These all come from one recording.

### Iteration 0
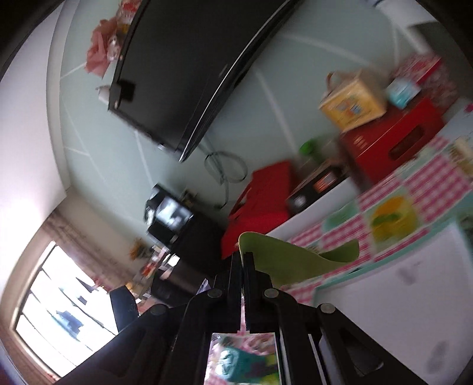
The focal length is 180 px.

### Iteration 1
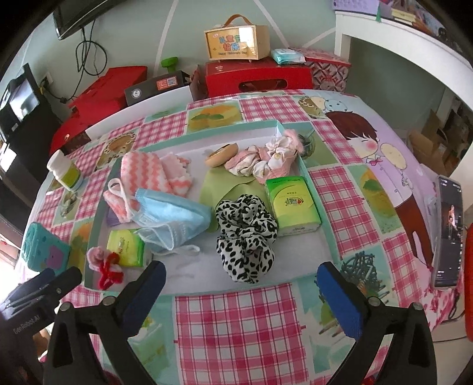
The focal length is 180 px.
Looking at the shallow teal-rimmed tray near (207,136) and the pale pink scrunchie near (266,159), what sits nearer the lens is the pale pink scrunchie.
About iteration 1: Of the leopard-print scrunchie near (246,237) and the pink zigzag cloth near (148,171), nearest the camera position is the leopard-print scrunchie.
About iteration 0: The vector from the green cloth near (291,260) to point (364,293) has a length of 210 millimeters.
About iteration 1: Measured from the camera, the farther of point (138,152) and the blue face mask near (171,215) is point (138,152).
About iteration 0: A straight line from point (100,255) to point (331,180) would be 2477 millimeters long.
